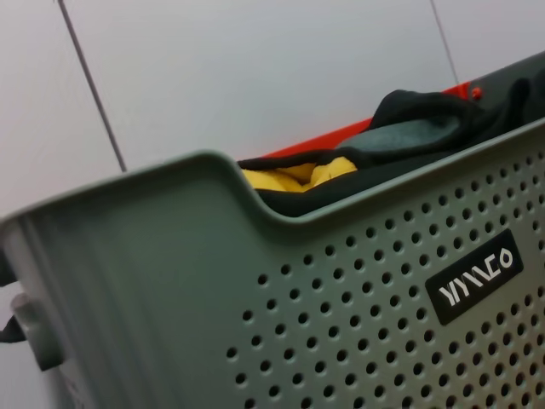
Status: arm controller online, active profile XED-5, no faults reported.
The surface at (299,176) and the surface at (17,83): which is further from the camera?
The surface at (17,83), by depth.
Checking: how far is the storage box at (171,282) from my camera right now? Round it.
Around 7 inches.
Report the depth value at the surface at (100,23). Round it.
Maybe 16 inches.
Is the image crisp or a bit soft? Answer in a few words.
A bit soft.
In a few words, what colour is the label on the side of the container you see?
Black with white lettering.
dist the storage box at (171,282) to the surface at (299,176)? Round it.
Around 6 inches.
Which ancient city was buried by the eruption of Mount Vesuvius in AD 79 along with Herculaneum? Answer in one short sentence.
Pompeii was buried along with Herculaneum.
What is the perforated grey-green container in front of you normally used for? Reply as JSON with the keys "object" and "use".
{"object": "basket", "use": "holding laundry or other household items"}
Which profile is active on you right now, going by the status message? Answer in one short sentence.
The active profile is XED-5.
